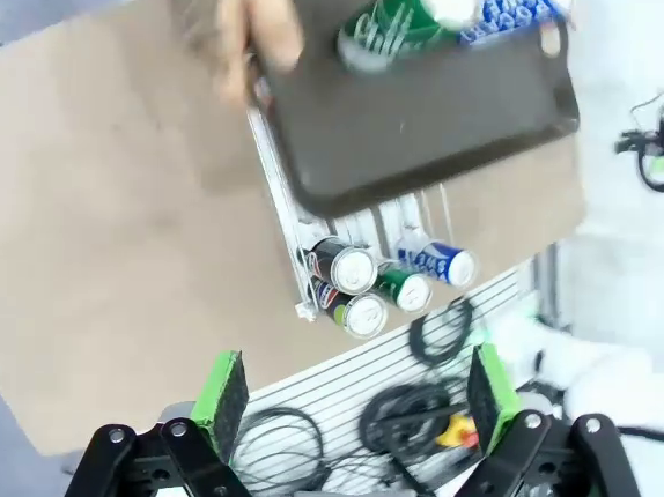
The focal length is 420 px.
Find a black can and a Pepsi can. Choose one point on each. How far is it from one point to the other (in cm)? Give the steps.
Black can: at (341, 265), depth ≈ 46.4 cm
Pepsi can: at (434, 259), depth ≈ 55.0 cm
Difference across the image ≈ 13.9 cm
Depth difference = 55.0 - 46.4 = 8.6 cm
Distance = √(difference across the image² + depth difference²) = √(13.9² + 8.6²) = 16.3 cm
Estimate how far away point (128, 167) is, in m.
0.514
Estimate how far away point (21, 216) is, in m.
0.475
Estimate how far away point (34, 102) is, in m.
0.462
